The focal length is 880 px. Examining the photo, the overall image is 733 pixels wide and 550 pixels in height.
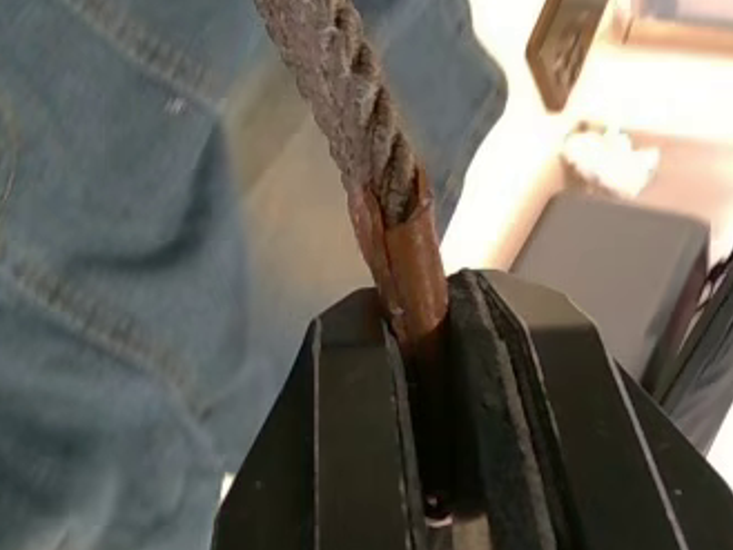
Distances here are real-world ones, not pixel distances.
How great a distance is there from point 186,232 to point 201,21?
0.228 feet

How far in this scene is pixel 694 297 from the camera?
0.558m

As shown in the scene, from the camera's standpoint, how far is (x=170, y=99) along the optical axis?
0.279 metres

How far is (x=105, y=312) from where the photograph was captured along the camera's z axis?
0.269m

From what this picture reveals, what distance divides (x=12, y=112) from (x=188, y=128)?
0.064 metres

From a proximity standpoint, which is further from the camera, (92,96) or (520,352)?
(92,96)

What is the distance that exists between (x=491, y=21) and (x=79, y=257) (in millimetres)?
311

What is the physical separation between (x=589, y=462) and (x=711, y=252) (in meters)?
0.627

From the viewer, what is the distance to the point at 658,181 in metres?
0.692

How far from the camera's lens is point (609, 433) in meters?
0.066

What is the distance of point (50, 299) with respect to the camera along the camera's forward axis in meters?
0.252

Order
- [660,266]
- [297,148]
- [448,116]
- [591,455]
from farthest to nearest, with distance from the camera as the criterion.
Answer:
[660,266] → [448,116] → [297,148] → [591,455]

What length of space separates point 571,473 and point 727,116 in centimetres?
58.6

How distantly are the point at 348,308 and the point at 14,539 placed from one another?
202mm

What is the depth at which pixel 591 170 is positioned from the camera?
64.2 centimetres

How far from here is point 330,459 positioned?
2.53 inches

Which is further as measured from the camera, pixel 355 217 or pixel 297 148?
pixel 297 148

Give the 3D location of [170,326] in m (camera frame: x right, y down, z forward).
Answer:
(-0.065, 0.017, 0.291)

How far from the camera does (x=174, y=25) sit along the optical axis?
27.7 cm

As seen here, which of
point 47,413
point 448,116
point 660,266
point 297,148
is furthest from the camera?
point 660,266

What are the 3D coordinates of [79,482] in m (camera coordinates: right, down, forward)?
(-0.087, 0.062, 0.263)

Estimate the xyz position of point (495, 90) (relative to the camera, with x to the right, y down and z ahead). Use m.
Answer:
(0.073, -0.104, 0.491)

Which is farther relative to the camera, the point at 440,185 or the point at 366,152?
the point at 440,185
